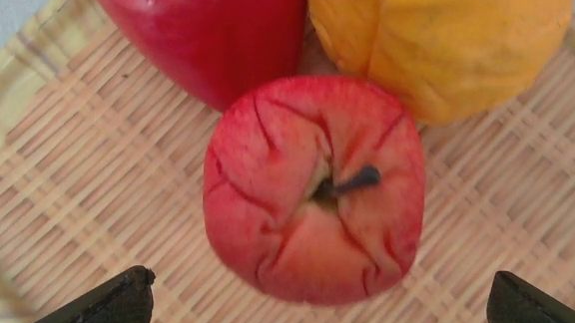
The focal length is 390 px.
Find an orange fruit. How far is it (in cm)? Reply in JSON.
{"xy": [443, 10], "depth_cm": 7.3}
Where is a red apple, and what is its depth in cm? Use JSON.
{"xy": [313, 189], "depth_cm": 8.7}
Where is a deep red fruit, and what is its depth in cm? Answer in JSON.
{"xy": [195, 0], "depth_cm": 9.8}
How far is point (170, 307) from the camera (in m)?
0.132
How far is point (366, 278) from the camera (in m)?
0.086
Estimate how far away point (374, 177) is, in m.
0.083
